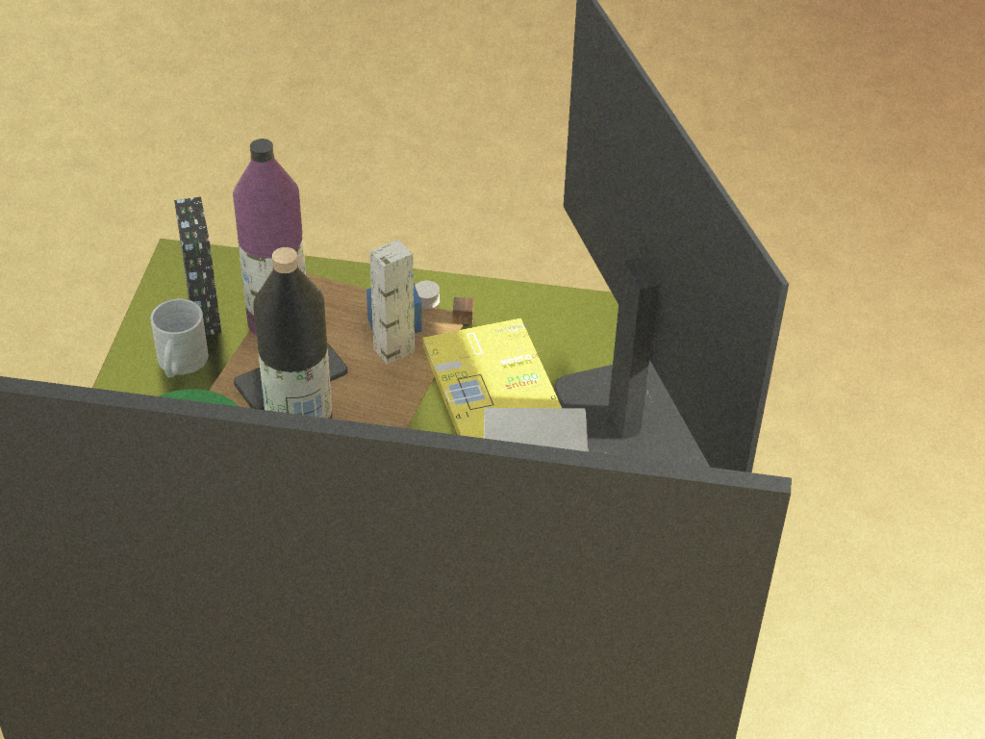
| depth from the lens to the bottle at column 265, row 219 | 2.20 metres. |
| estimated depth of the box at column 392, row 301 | 2.25 metres. |
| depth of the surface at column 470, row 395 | 2.26 metres. |
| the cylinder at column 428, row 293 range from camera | 2.40 metres. |
